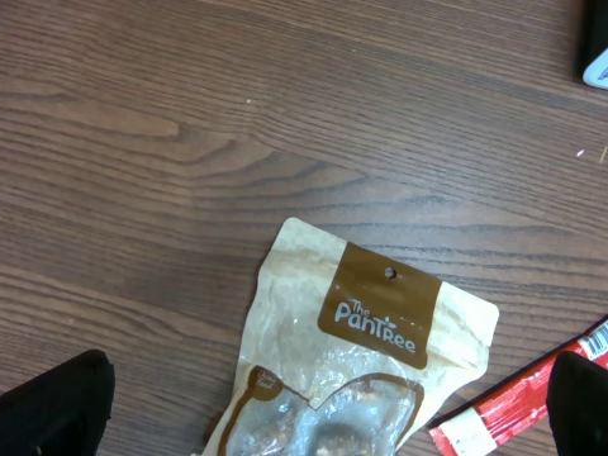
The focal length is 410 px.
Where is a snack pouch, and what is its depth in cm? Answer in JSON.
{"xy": [367, 336], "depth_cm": 24.3}
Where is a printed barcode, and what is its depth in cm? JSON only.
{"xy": [601, 341], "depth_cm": 27.3}
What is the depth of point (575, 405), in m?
0.08
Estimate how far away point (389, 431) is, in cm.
25.2
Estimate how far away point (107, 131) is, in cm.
28.1
